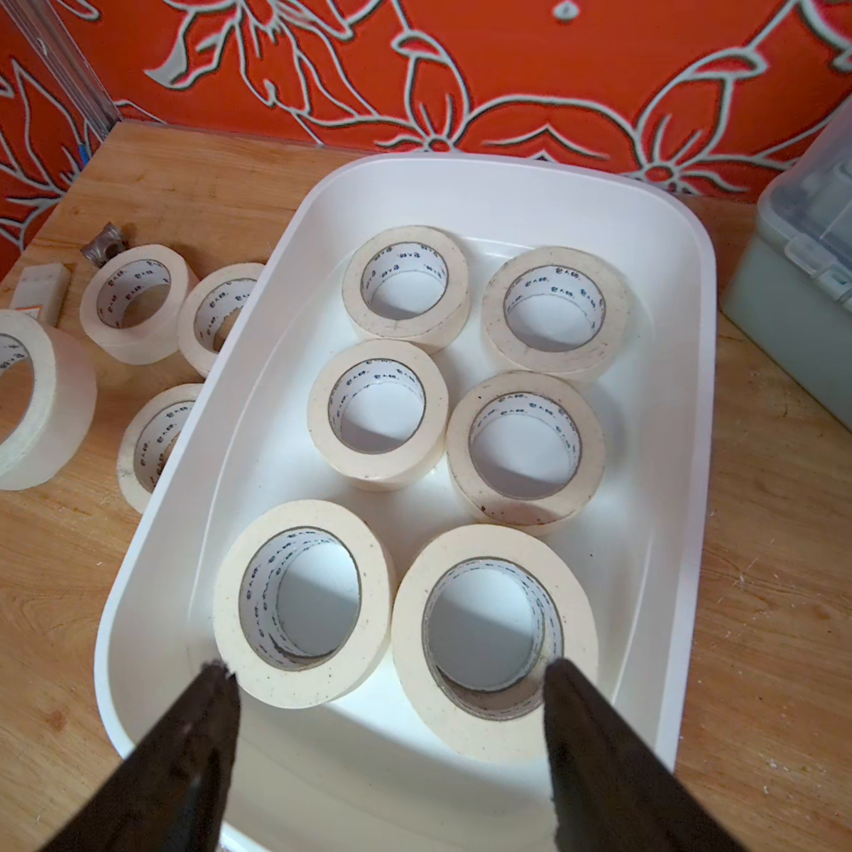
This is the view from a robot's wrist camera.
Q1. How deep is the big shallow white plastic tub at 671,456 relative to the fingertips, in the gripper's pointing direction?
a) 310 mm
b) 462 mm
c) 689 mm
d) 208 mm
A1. d)

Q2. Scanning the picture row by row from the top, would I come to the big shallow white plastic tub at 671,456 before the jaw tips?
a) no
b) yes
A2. b)

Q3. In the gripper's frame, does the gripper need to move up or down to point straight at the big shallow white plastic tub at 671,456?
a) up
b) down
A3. b)

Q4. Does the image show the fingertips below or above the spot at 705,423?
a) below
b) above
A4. a)

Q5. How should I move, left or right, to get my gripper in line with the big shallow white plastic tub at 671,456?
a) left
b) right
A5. b)

